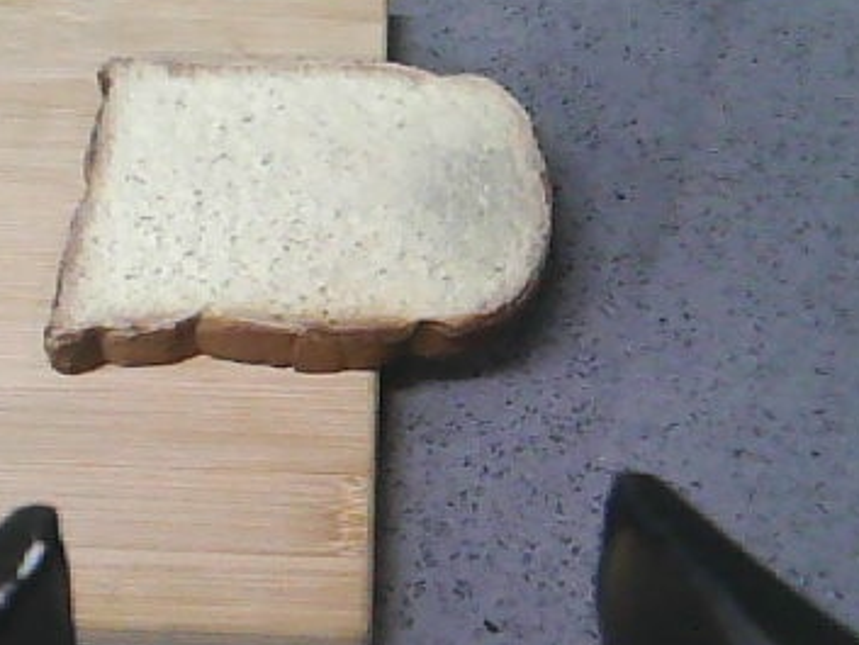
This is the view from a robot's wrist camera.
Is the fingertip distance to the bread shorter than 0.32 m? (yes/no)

yes

